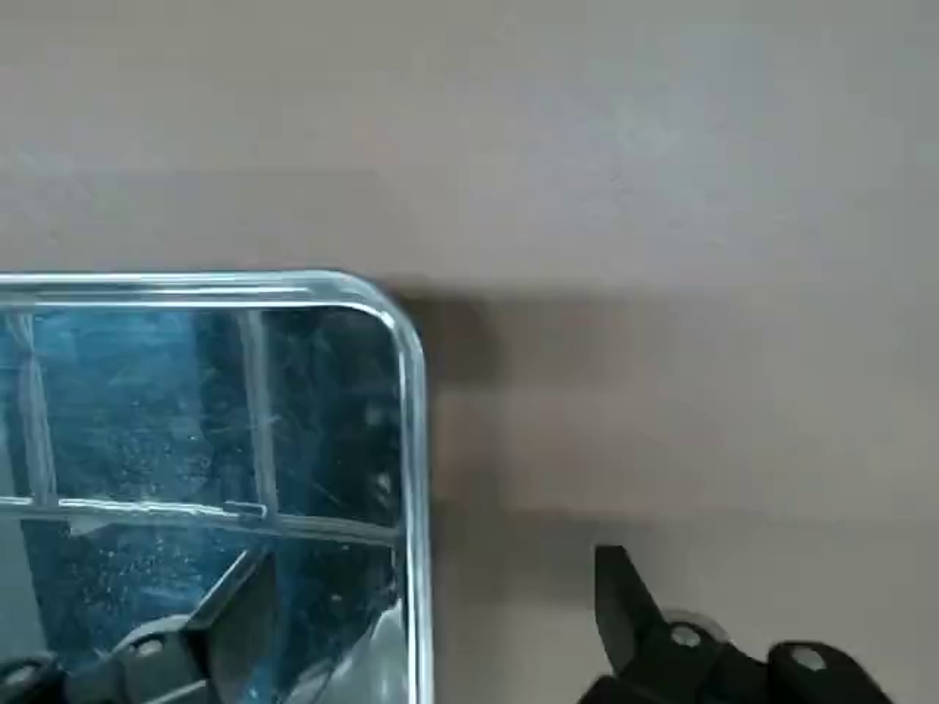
Which way should you move, and how far in each direction, so you point directly at the metal tray at 197,418? Use a full sentence.

Getting the TCP in line with the metal tray at 197,418 takes 8.3 centimetres to the left and 2.9 centimetres up.

How far ahead of your fingertips is the metal tray at 197,418, counting only the way the gripper faces? Use a full sentence.

Counting only the direction the gripper points, the metal tray at 197,418 is ahead of the jaw tips by 3.6 centimetres.

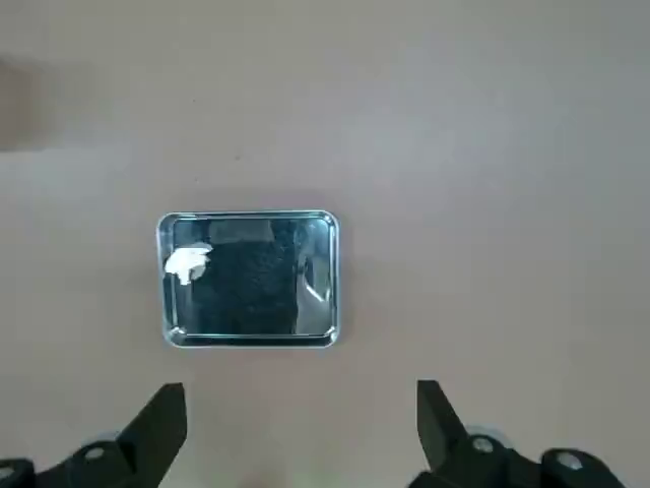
How far ahead of your fingertips is the metal tray at 249,279, counting only the way the gripper faces? Use a full sentence.

Counting only the direction the gripper points, the metal tray at 249,279 is ahead of the jaw tips by 43.1 centimetres.

